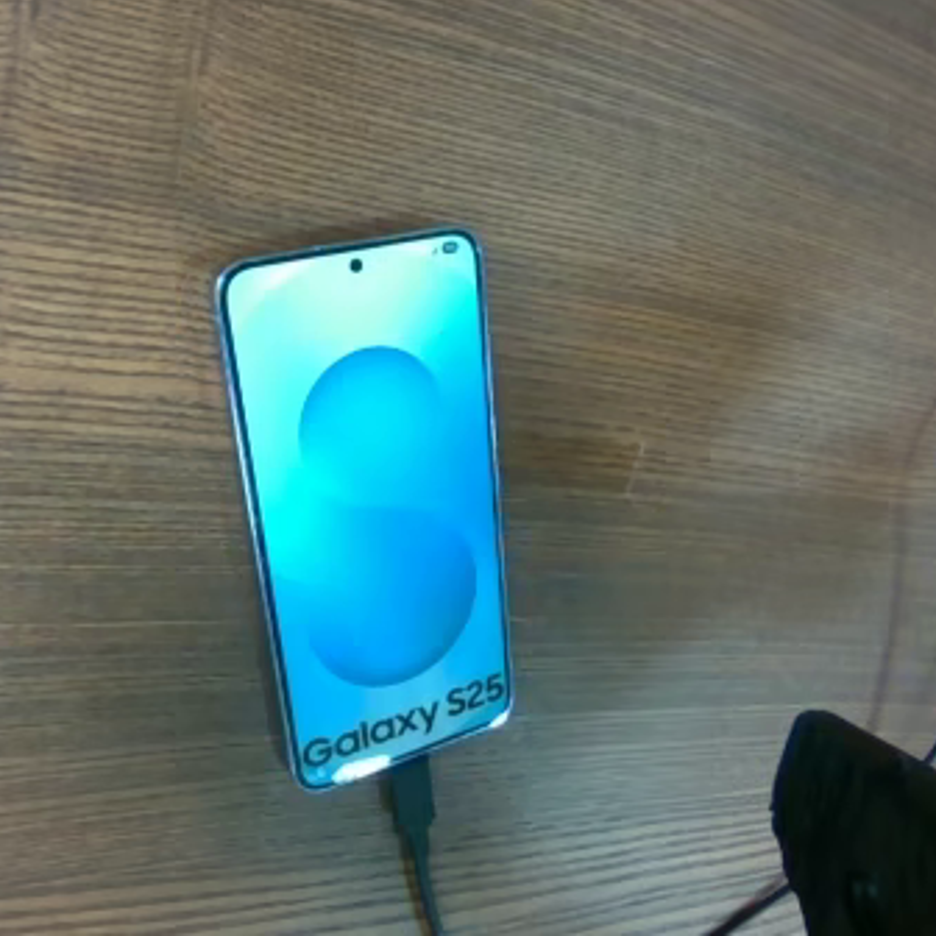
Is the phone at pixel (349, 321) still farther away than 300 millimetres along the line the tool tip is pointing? no
